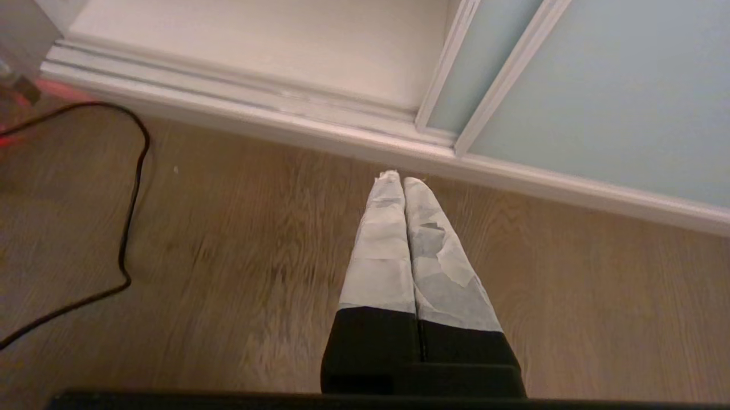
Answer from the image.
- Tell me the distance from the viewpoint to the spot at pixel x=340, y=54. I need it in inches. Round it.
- 30 in
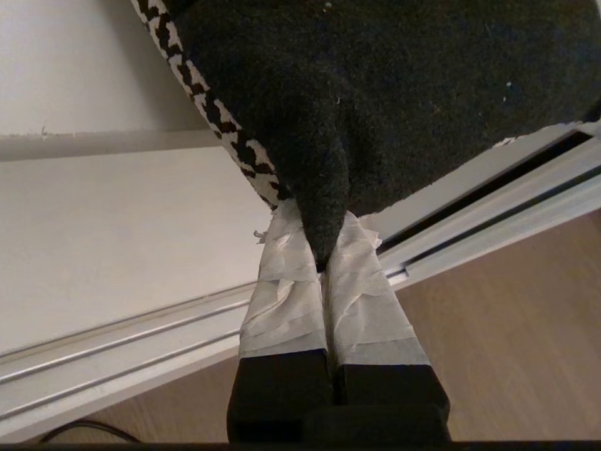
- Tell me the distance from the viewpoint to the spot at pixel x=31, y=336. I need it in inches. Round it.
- 20 in
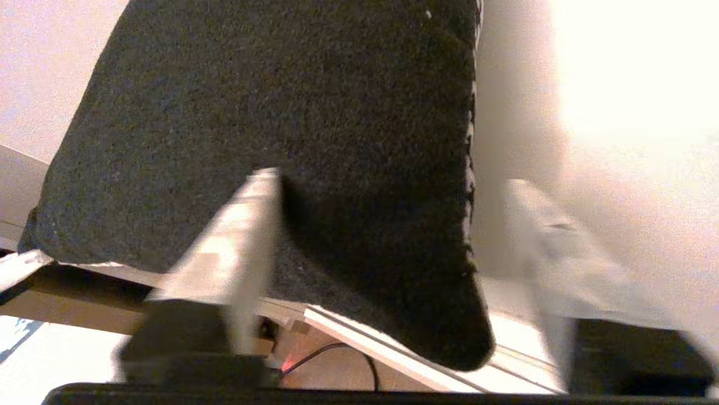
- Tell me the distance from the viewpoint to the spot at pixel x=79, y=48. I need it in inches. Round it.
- 19 in
